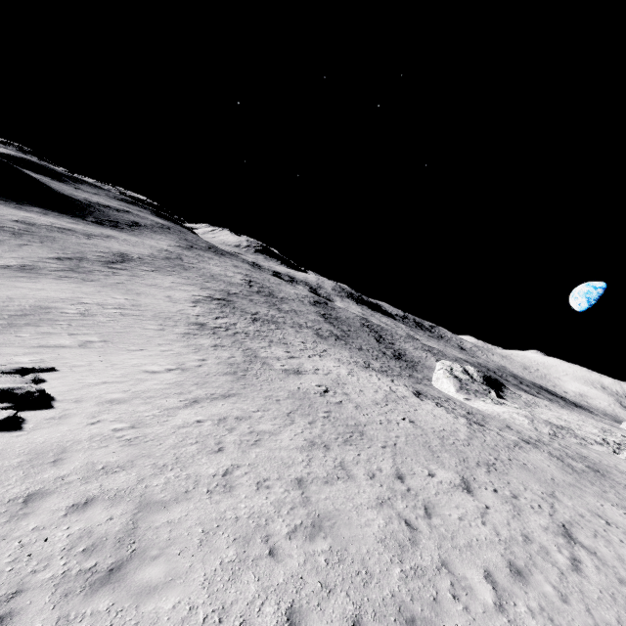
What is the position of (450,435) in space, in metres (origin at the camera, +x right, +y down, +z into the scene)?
(8.23, 7.35, 18.73)

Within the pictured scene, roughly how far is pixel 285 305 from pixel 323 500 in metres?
62.8

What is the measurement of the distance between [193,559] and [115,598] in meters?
1.30

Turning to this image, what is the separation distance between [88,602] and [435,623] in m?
5.95

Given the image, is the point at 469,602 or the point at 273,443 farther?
the point at 273,443

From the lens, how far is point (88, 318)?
82.8 ft

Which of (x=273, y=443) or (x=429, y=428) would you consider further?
(x=429, y=428)

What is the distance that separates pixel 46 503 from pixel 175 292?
42.8 meters

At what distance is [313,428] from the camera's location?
13.6 metres

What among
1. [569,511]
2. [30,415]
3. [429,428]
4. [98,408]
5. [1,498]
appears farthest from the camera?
[429,428]

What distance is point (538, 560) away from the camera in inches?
334

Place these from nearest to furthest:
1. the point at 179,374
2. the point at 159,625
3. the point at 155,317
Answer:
the point at 159,625, the point at 179,374, the point at 155,317

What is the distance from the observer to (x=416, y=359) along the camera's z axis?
74.0 metres

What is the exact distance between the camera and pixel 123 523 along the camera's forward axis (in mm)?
6383

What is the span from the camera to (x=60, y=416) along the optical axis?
10.2 meters

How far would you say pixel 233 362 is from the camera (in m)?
22.3

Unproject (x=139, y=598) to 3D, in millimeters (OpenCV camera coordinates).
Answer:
(-2795, 4590, 5039)

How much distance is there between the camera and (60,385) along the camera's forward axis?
12.6m

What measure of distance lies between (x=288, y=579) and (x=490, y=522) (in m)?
7.29

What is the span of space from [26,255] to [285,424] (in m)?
45.9

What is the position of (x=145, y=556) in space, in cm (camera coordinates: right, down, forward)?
(-310, 449, 579)

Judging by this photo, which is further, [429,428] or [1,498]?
[429,428]

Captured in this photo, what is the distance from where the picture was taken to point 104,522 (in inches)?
248
